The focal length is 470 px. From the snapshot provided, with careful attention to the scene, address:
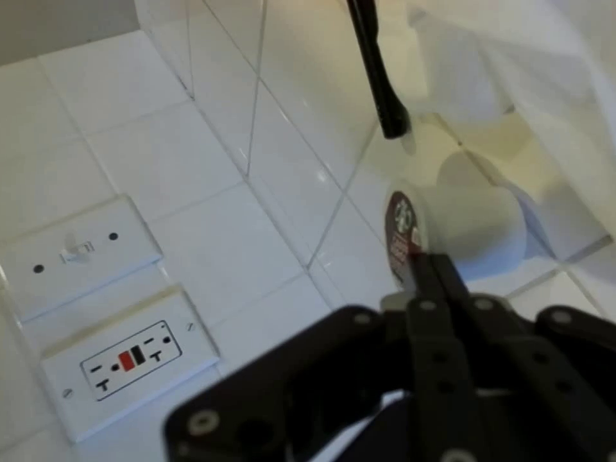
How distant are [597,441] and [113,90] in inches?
20.43

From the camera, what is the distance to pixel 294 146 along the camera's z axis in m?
0.344

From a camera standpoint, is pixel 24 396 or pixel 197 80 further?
pixel 197 80

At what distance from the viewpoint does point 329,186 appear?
32.5 centimetres

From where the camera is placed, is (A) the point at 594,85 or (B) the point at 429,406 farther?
(A) the point at 594,85

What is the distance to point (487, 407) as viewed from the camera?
8.7 centimetres

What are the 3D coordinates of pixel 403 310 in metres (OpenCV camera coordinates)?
(0.027, 0.023, 0.132)

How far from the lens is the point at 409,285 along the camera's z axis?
155 mm

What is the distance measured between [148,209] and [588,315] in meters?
0.393

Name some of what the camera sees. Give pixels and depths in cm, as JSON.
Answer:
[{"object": "white coffee pod", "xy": [480, 221], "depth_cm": 17.1}]

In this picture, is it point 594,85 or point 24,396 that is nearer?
point 594,85

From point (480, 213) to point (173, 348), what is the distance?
293 millimetres

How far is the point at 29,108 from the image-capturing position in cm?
47.2

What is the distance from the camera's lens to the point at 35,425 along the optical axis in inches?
14.13

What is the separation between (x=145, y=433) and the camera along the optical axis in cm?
36.4

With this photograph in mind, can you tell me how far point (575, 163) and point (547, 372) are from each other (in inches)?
2.55

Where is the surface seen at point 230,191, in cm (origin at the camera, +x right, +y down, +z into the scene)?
(-7.4, -3.8, 46.2)

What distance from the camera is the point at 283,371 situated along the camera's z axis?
3.93 inches
